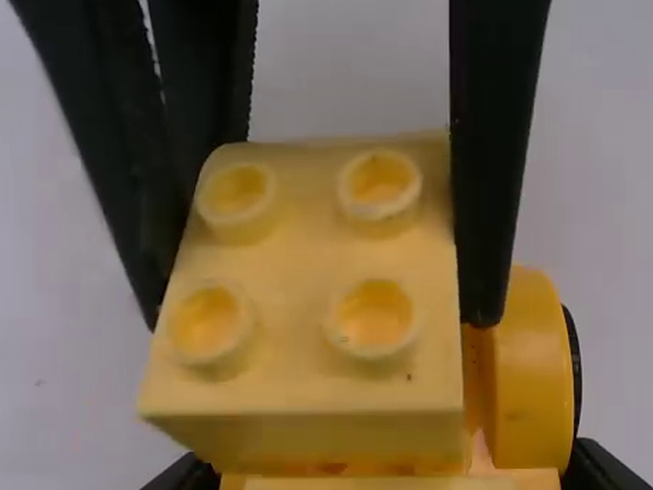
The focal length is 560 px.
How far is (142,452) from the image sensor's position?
0.361 feet

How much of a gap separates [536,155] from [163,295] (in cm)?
11.0

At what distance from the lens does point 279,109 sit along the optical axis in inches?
6.70

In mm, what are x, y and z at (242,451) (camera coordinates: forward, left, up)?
(67, 10, -25)

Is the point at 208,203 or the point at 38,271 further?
the point at 38,271

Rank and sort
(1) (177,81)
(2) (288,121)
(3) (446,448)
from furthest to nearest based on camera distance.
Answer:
(2) (288,121) > (1) (177,81) > (3) (446,448)

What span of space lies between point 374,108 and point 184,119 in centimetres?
8.8

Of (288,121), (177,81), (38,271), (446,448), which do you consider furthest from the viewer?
(288,121)

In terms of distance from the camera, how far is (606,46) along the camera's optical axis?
0.563 feet

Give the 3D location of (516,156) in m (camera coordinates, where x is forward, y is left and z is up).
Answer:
(0.059, -0.021, 0.010)

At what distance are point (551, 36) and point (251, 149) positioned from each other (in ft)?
0.464

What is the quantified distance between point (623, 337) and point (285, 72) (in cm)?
12.7

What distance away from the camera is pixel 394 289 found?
0.060m

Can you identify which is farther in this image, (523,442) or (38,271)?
(38,271)

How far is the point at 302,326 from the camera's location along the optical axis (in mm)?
62

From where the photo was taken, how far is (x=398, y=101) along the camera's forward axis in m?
0.166

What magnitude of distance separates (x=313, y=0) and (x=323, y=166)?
0.153 m

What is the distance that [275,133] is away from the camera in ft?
0.536

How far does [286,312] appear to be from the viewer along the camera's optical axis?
0.208 ft

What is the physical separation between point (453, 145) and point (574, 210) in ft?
0.285

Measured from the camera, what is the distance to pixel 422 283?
6.2 centimetres

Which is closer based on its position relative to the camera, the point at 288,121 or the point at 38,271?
the point at 38,271

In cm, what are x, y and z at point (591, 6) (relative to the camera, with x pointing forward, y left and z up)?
(18.6, -9.2, 8.3)
